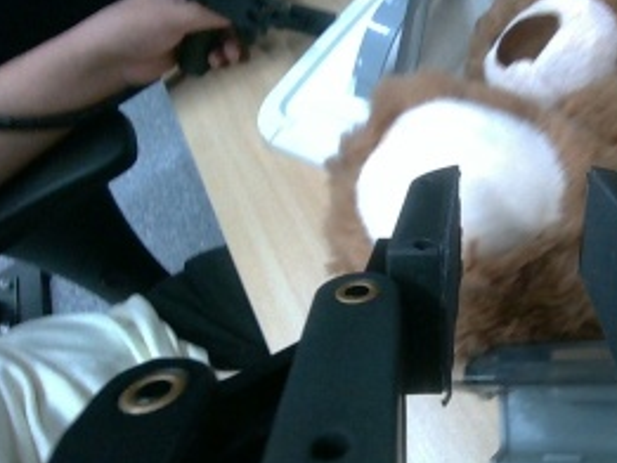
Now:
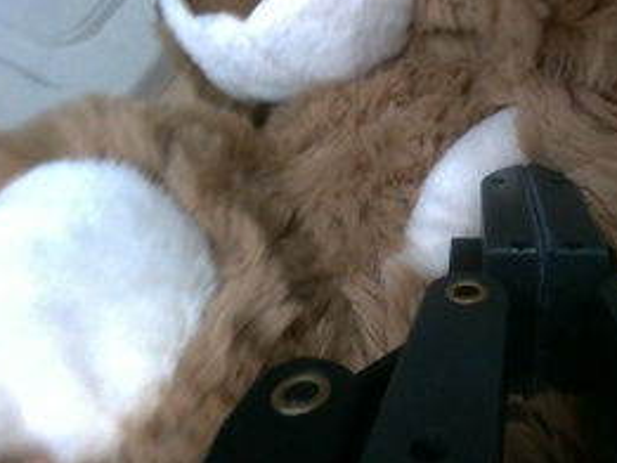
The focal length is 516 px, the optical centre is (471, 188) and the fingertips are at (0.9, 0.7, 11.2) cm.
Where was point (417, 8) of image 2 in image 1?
out of view
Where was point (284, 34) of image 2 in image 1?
[555, 63]
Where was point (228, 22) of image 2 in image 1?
[525, 63]
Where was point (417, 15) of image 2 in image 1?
out of view
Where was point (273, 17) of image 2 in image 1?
[550, 54]
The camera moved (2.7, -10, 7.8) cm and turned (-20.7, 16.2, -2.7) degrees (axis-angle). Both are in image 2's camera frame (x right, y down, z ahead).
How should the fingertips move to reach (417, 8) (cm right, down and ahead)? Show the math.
In image 1: out of view, so can't triangulate
Depth by eye ≈ 13.0 cm
Right of the camera = (x - centre x) × depth / focal length = (417 - 471) × 13.0 / 516 = -1.4 cm
Down from the camera = (y - centre y) × depth / focal length = (8 - 188) × 13.0 / 516 = -4.5 cm
From the fingertips = (right, down, depth) - fingertips = (-1.4, -4.5, 13.0) - (0.9, 0.7, 11.2) = (-2.3, -5.2, 1.8) cm
Between the fingers? no
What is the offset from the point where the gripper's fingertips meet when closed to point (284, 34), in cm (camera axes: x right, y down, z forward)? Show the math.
In image 1: (555, 63)
Lens distortion: small
With the camera's turn undone = (555, 63) rotated by (20.7, -16.2, 2.7) degrees = (420, -162)
Disparity in y = -162 - 34 = -196 px
Pixels from centre = -162 - 188 = -350 px
Depth = (focal length × move down - pixels from centre × move ahead) / disparity = (516 × (-10) - (-350) × 7.8) / (-196) = (-5160 - (-2730)) / (-196) = -2430 / (-196) = 12.4 cm
Right of the camera = (x - centre x) × depth / focal length = (284 - 471) × 12.4 / 516 = -4.5 cm
Down from the camera = (y - centre y) × depth / focal length = (34 - 188) × 12.4 / 516 = -3.7 cm
From the fingertips = (right, down, depth) - fingertips = (-4.5, -3.7, 12.4) - (0.9, 0.7, 11.2) = (-5.4, -4.4, 1.2) cm
Between the fingers? no
